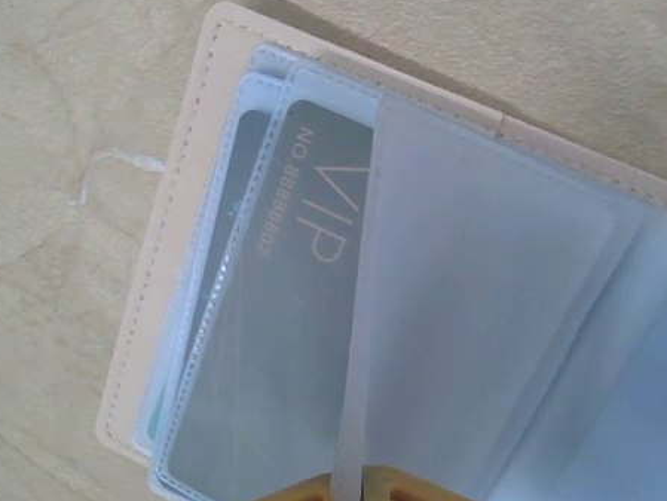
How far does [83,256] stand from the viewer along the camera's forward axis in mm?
144

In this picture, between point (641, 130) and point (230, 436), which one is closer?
point (641, 130)

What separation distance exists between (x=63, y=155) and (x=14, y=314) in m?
0.046

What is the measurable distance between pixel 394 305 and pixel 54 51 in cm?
9.8

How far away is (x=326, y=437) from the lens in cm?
11.6

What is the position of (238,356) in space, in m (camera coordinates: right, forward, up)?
(-0.019, 0.120, -0.022)

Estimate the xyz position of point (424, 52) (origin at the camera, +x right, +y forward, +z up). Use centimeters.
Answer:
(1.7, 10.9, 3.6)

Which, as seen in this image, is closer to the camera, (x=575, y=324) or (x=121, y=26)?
(x=575, y=324)

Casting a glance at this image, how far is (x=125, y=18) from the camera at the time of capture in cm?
13.0

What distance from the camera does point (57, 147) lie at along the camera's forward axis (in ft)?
0.466

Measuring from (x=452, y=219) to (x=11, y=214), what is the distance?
112 mm

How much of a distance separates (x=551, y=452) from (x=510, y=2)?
0.083 metres

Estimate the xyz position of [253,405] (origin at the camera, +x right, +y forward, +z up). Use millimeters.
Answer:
(-17, 121, -32)

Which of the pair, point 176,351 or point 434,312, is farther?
point 176,351

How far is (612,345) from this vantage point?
10.2 centimetres

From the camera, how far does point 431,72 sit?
109 mm

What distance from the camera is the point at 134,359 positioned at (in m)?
0.143

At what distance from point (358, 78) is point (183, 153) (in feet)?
0.140

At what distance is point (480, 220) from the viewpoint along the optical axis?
10.3 centimetres

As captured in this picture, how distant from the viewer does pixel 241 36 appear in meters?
0.121

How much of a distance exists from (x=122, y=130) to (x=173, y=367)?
0.055 meters
